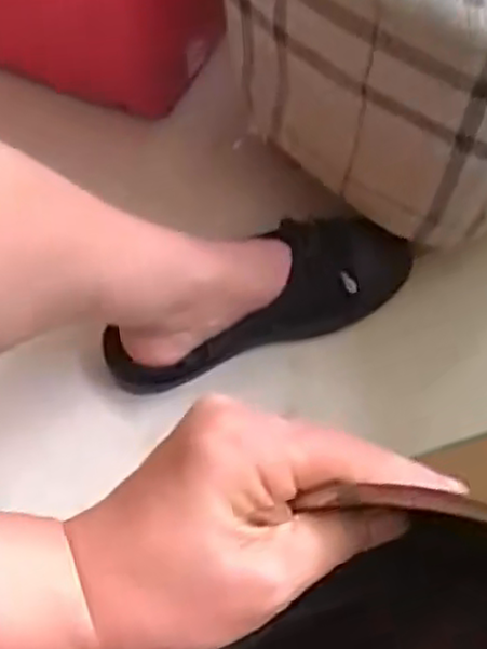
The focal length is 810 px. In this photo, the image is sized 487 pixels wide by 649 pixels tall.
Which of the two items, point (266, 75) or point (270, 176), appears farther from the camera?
point (270, 176)

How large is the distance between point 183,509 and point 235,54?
433 mm

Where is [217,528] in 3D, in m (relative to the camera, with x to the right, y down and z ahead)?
(-0.008, 0.063, 0.246)

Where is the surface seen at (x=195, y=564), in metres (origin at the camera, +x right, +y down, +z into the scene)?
(-0.014, 0.073, 0.243)

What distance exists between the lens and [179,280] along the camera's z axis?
21.19 inches

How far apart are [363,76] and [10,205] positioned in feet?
0.75

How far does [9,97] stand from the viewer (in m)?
0.79

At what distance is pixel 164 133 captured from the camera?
0.75 meters

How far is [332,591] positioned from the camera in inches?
16.23

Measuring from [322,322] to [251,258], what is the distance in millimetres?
91

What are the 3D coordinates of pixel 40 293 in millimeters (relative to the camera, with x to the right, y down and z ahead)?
(-106, -16, 428)

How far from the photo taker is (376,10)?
44.0 cm

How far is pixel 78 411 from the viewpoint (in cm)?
67.3

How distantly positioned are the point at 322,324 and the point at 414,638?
0.28 m

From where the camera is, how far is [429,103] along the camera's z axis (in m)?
0.47

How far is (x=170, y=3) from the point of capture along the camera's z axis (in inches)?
23.78

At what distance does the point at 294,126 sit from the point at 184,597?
424mm

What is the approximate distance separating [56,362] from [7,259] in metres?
0.26

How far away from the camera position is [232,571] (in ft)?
0.80
